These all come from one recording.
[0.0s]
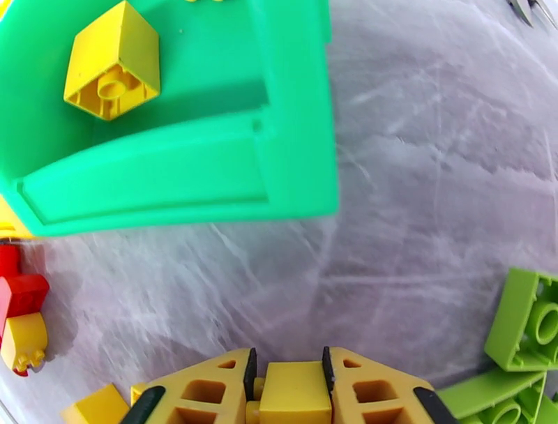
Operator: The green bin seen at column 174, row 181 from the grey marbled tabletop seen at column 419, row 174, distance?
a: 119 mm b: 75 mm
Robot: b
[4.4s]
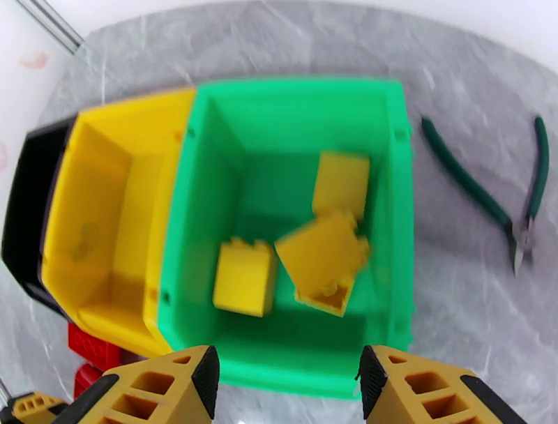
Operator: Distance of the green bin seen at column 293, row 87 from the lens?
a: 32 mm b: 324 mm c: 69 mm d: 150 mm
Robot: d
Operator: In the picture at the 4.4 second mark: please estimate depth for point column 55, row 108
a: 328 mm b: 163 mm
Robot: a
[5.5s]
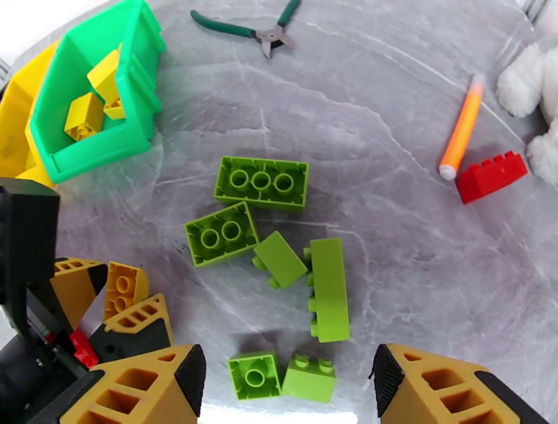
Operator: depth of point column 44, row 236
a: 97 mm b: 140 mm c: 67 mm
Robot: a
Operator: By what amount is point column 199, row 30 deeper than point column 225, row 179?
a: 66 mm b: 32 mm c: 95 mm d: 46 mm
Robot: a
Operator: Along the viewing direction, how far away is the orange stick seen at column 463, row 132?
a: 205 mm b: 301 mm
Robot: a
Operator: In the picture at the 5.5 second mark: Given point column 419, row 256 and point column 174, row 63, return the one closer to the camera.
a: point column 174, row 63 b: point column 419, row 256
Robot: b
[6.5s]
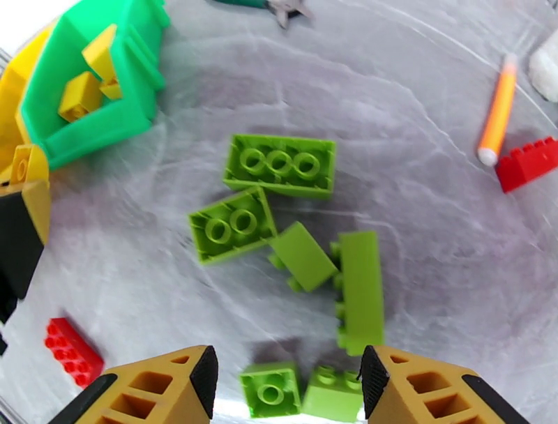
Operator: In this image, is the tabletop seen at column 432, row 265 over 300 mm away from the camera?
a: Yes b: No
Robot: b
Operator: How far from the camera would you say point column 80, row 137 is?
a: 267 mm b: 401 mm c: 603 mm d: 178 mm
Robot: d
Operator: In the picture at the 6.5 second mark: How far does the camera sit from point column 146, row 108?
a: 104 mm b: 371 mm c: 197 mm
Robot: c
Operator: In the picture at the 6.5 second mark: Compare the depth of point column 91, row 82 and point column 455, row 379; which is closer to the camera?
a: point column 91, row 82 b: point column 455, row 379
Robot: b
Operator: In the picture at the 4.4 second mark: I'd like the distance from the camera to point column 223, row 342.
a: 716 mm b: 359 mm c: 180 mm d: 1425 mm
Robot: c
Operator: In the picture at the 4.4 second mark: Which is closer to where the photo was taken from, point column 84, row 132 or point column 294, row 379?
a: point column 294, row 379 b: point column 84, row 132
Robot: a
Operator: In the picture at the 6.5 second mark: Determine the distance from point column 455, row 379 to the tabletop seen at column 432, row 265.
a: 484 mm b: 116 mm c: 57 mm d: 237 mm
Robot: b
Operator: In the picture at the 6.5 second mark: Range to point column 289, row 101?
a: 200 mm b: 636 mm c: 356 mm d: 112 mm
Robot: a
